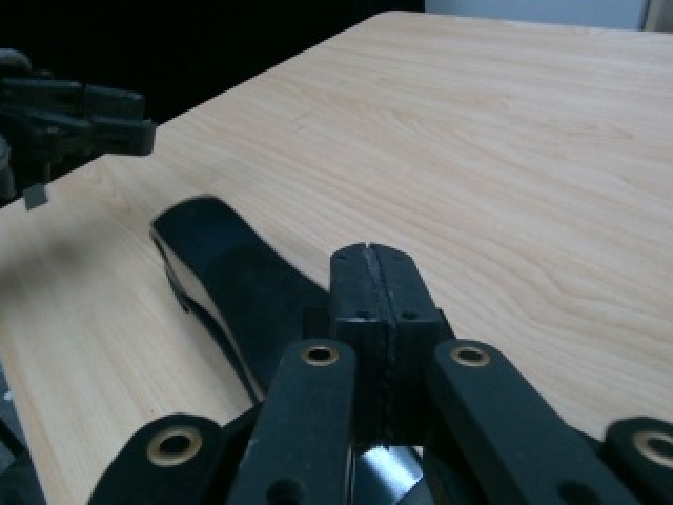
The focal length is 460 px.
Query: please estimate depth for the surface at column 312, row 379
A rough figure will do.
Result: 6 cm.
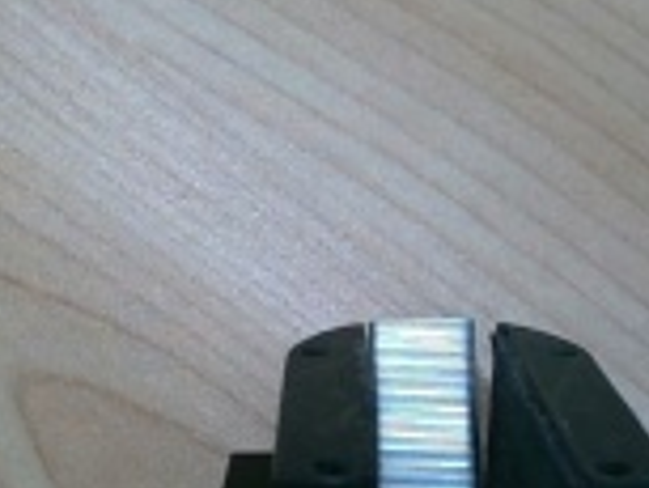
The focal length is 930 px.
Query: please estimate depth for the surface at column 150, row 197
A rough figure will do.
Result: 13 cm.
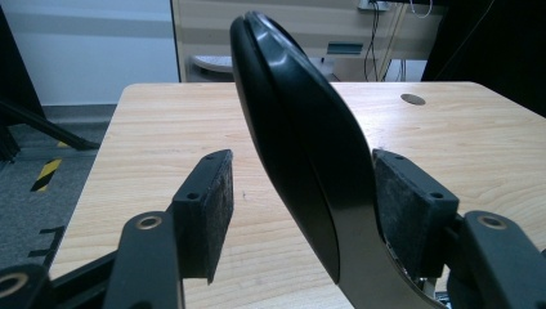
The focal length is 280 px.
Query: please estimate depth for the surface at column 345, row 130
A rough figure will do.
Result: 7 cm.
